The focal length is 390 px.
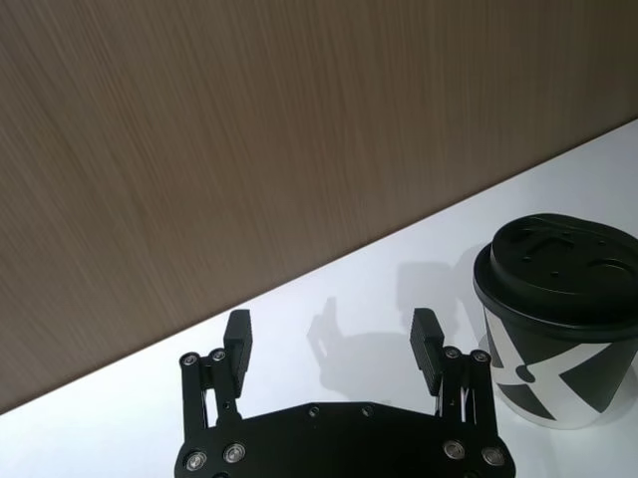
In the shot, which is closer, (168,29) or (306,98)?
(168,29)

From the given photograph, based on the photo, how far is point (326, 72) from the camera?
353 millimetres

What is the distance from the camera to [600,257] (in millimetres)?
190

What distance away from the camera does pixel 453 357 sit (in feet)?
0.51

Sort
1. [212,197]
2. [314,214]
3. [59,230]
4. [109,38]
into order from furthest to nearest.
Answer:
[314,214] > [212,197] > [59,230] > [109,38]

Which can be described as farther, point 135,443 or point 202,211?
point 202,211

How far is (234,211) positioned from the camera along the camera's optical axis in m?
0.36

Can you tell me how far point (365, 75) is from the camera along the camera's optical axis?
14.62 inches

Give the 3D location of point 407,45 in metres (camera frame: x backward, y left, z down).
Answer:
(-0.378, -0.087, -0.190)

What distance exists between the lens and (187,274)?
1.205 feet

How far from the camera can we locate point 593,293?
0.17 meters

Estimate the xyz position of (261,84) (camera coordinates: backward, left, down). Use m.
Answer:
(-0.331, 0.048, -0.133)

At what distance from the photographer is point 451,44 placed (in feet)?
1.32

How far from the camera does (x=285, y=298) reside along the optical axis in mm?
396

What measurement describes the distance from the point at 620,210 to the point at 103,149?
49.3cm

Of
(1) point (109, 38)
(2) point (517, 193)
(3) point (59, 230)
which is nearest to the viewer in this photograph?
(1) point (109, 38)

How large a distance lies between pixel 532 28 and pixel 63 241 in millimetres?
527

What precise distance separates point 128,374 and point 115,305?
0.06 m

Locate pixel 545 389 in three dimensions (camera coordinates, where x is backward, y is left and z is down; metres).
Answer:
(-0.207, -0.121, 0.079)

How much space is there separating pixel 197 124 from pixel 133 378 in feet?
0.74

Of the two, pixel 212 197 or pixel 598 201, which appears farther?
pixel 598 201

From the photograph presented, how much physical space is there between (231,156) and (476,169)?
31.2 centimetres

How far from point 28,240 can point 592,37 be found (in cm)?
65.8
